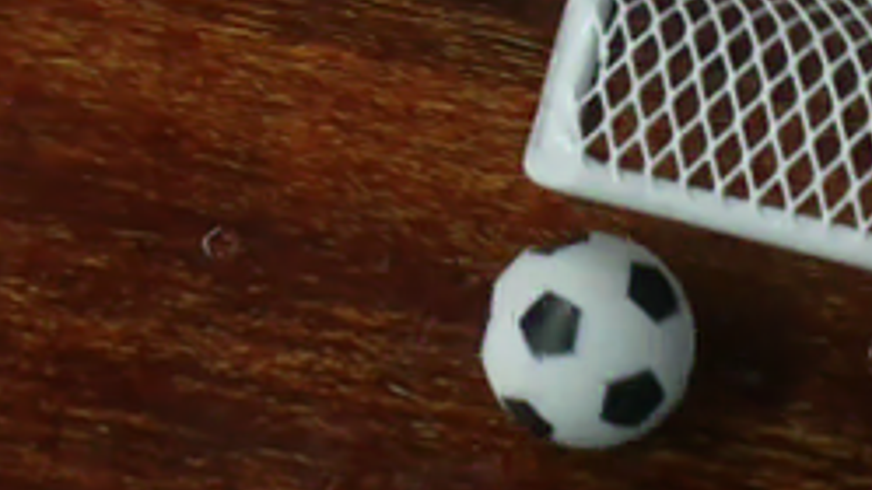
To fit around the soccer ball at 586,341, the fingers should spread 1.3 in.
